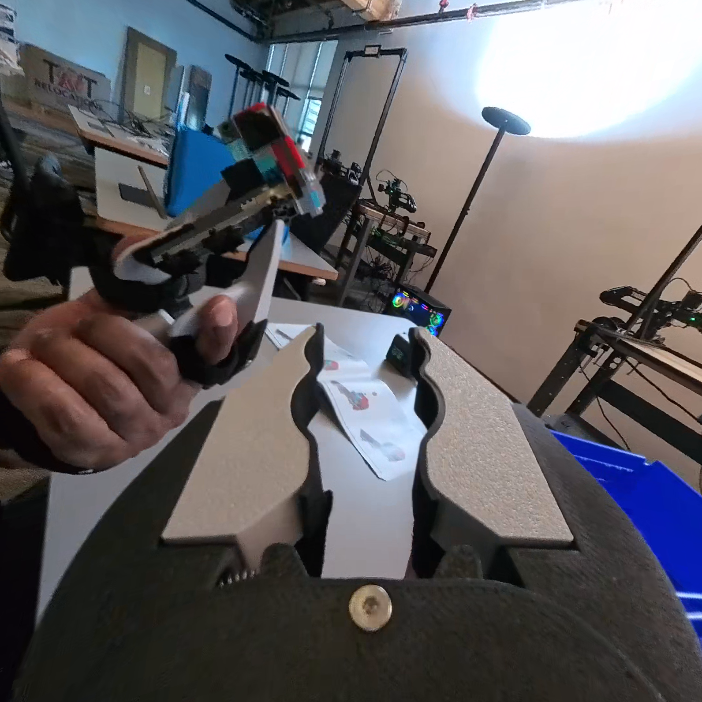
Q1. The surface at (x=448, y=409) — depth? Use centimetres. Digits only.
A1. 9.1

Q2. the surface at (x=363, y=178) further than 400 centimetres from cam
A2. No.

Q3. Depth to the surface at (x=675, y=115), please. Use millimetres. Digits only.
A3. 2156

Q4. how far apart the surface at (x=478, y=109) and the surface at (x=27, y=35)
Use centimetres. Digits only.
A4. 579.2

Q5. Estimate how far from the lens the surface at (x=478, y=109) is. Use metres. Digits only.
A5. 3.318

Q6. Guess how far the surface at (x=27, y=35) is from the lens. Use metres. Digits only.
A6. 4.954

